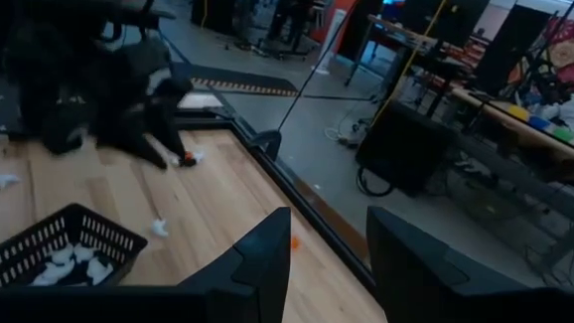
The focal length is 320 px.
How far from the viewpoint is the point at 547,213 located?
2409 mm

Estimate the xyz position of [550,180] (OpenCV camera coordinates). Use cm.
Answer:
(186.4, 13.3, 218.4)

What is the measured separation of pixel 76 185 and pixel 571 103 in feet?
9.60

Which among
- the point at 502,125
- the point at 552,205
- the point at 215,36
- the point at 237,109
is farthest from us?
the point at 215,36

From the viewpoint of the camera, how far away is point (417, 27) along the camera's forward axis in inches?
115.95

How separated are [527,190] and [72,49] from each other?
269.7 cm

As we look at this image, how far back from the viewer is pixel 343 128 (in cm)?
329.2

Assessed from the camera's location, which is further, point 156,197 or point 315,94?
point 315,94

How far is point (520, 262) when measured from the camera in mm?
2264

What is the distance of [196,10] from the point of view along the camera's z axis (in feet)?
15.22

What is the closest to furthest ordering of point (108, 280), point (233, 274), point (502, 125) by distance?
1. point (233, 274)
2. point (108, 280)
3. point (502, 125)

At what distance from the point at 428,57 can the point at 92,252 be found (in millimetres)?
3026

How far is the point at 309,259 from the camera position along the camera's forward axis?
0.53 m

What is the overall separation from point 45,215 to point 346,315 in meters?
0.44

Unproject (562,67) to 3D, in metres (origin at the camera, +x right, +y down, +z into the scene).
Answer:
(2.016, -0.691, 2.261)

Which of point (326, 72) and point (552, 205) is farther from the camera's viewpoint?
point (326, 72)

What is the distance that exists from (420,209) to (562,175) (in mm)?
965

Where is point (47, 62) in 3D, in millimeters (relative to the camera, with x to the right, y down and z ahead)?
(-234, -97, 320)

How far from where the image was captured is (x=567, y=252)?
2168 mm

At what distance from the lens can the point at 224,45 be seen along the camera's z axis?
174.48 inches

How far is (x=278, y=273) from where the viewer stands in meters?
0.08

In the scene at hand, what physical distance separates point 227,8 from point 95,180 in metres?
4.71

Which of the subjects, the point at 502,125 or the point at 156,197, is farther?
the point at 502,125
